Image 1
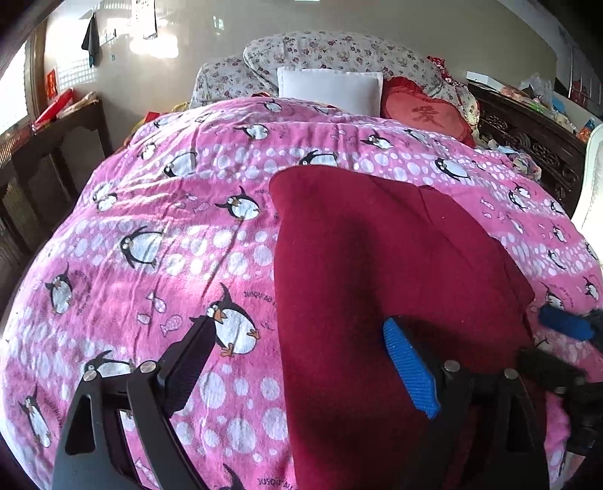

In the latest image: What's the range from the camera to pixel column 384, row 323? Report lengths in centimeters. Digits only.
10.9
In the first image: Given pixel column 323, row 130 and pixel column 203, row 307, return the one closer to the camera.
pixel column 203, row 307
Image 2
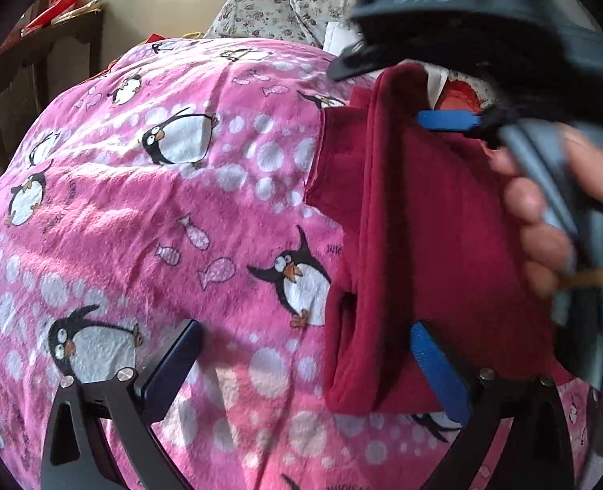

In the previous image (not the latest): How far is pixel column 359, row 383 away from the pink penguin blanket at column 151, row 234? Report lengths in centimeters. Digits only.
22.7
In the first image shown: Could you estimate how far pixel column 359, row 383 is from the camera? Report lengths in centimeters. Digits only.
9.2
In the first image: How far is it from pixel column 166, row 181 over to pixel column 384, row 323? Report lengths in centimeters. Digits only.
28.9
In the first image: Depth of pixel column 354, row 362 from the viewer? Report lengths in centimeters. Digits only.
9.7
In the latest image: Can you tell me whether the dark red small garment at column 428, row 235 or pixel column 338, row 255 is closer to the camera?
dark red small garment at column 428, row 235
